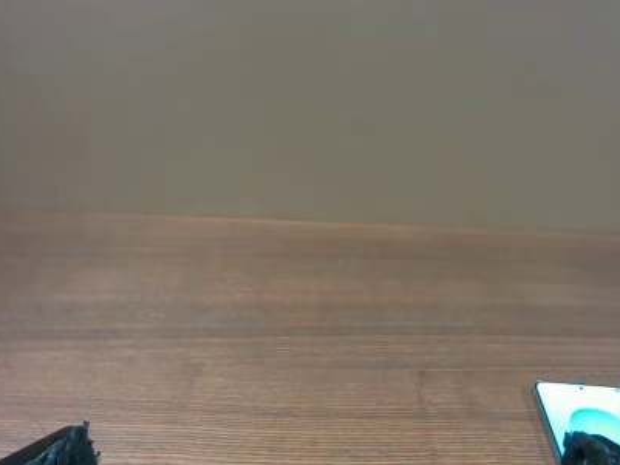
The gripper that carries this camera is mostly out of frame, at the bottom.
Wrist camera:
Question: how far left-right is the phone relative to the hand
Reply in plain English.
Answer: Probably 17.5 cm right.

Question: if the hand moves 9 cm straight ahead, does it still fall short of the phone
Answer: yes

